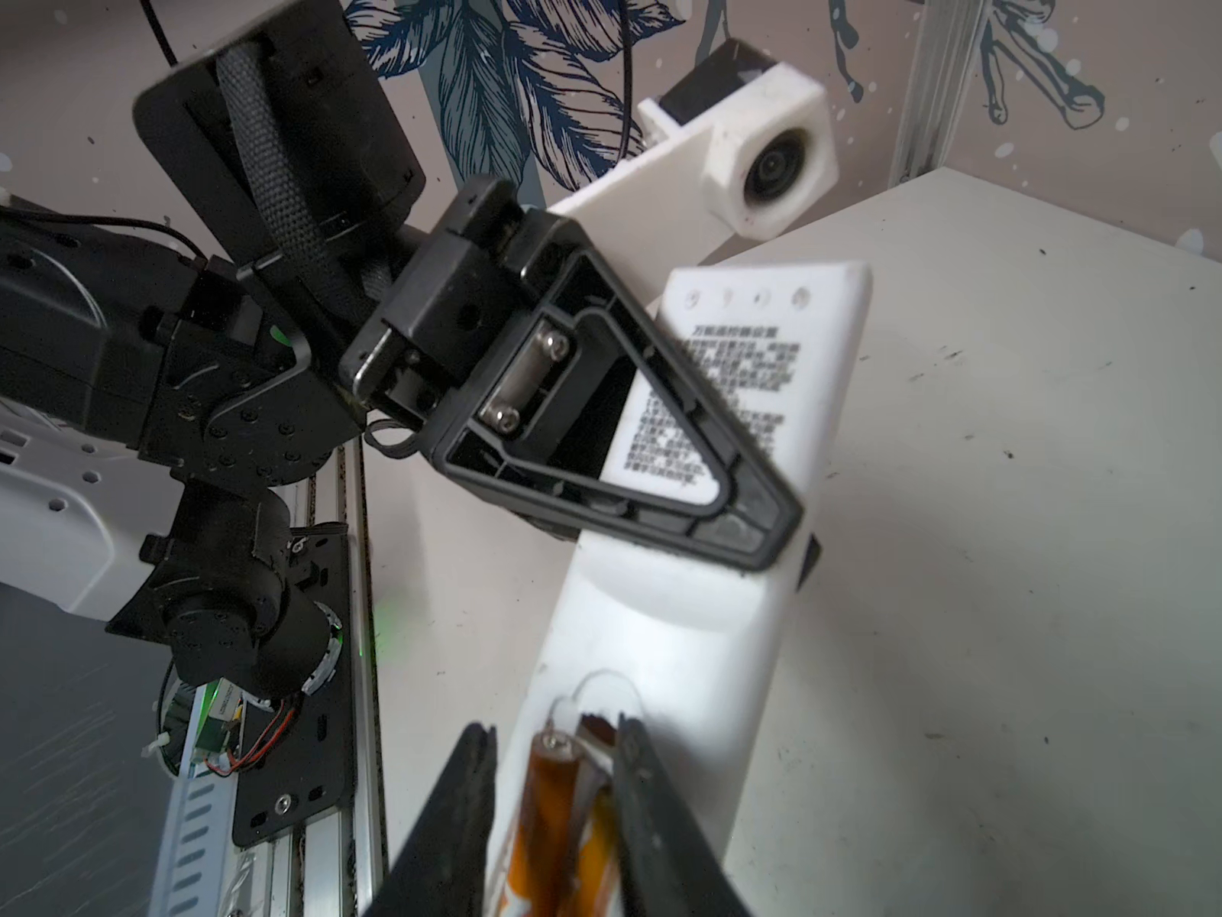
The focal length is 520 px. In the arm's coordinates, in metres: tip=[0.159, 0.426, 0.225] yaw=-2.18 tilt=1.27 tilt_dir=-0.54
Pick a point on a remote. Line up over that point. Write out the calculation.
Remote: at (680, 635)
Spot straight below the gripper: (560, 763)
Error right in the image: about 0.027 m
Error up in the image: about 0.016 m
Image right, in the arm's axes = (cos(yaw), sin(yaw)) = (cos(-2.18), sin(-2.18)) = (-0.572, -0.820)
Image up, in the arm's axes = (-sin(yaw), cos(yaw)) = (0.820, -0.572)
Move = error right * image right + error up * image up = 0.027 * (-0.572, -0.820) + 0.016 * (0.820, -0.572) = (-0.002, -0.031) m
Target = tip + move = (0.159, 0.426) + (-0.002, -0.031) = (0.157, 0.395) m
Distance to move = sqrt((-0.002)^2 + (-0.031)^2) = 0.031 m
Lined up before moving (within 0.02 m)? 0.031 >= 0.02, so no
